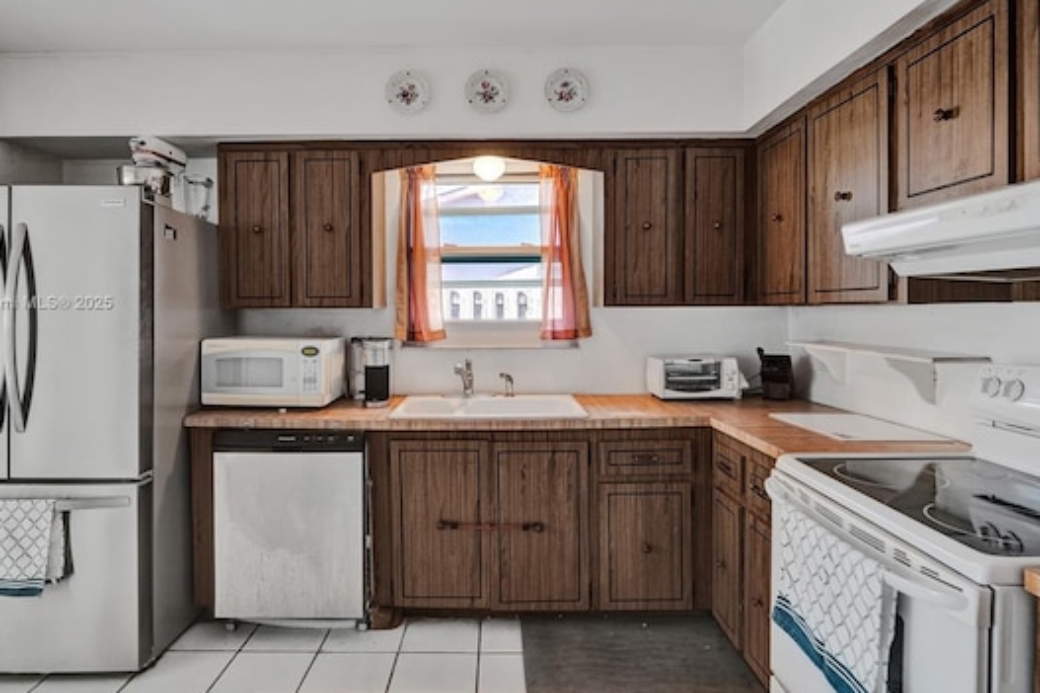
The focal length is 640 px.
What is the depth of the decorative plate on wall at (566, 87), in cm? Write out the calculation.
Endpoints: (544, 90), (589, 90)
Real size ≈ 21.1 cm
Size in pixels = 589 - 544 = 45 px
Distance = focal length · real size / size in pixels = 640 · 21.1 / 45 = 300.1 cm
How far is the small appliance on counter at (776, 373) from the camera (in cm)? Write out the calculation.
Endpoints: (773, 352), (779, 400)
Real size ≈ 23.1 cm
Size in pixels = √((779 - 773)² + (400 - 352)²) = 48 px
Distance = focal length · real size / size in pixels = 640 · 23.1 / 48 = 308.0 cm
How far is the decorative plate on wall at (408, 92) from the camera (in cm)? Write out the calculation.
Endpoints: (385, 92), (430, 92)
Real size ≈ 21.2 cm
Size in pixels = 430 - 385 = 45 px
Distance = focal length · real size / size in pixels = 640 · 21.2 / 45 = 301.5 cm
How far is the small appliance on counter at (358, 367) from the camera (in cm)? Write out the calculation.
Endpoints: (366, 336), (366, 402)
Real size ≈ 31.3 cm
Size in pixels = 402 - 336 = 66 px
Distance = focal length · real size / size in pixels = 640 · 31.3 / 66 = 303.5 cm
